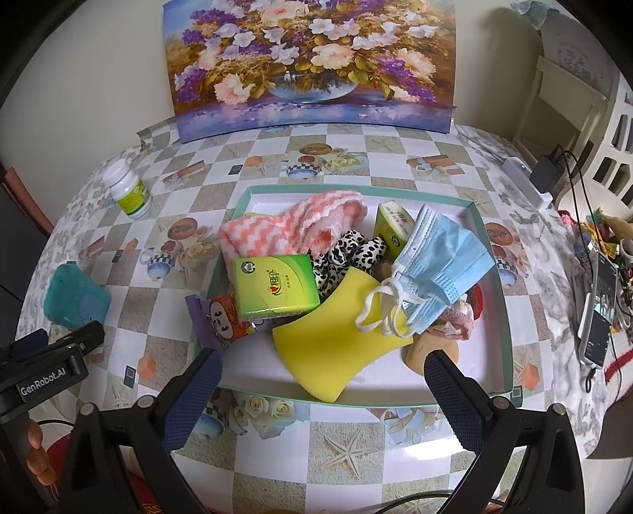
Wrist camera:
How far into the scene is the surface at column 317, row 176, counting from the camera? 33.0 cm.
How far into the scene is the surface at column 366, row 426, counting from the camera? 18.3 cm.
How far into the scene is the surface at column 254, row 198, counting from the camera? 29.7 cm.
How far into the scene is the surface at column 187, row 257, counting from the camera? 27.8 cm.
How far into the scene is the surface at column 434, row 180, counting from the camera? 32.1 cm.
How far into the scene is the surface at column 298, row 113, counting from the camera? 39.8 cm.
